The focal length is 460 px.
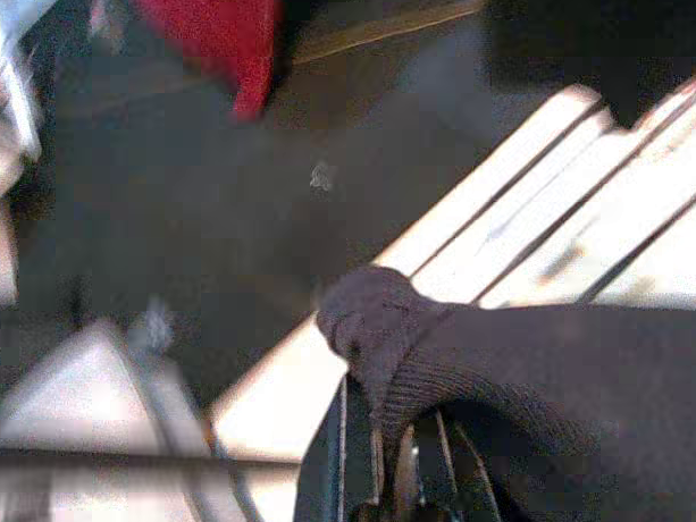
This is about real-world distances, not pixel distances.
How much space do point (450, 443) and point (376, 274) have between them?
45 mm

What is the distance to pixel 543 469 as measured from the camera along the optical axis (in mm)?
79

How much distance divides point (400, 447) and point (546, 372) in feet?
0.099

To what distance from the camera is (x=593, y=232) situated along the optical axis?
836 millimetres

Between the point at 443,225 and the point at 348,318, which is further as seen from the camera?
the point at 443,225

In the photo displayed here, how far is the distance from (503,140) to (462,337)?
971 millimetres

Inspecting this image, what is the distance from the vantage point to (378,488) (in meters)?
0.067

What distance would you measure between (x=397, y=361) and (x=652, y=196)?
920 millimetres

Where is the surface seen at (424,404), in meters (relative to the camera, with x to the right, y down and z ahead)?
(0.013, 0.024, 0.076)

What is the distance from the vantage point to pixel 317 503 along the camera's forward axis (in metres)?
0.069

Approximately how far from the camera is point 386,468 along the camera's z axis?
0.075 metres

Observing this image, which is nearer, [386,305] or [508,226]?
[386,305]

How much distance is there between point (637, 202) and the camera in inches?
32.30

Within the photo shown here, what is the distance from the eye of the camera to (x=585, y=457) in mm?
78

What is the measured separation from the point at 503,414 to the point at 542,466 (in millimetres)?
11

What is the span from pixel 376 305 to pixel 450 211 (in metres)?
0.901

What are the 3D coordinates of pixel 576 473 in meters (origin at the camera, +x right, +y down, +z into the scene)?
(0.039, 0.037, 0.079)

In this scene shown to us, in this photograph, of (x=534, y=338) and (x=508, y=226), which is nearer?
(x=534, y=338)

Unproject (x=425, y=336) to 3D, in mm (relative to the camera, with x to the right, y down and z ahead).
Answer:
(14, 13, 81)

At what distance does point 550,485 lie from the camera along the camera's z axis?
79 millimetres

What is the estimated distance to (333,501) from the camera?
0.068 metres
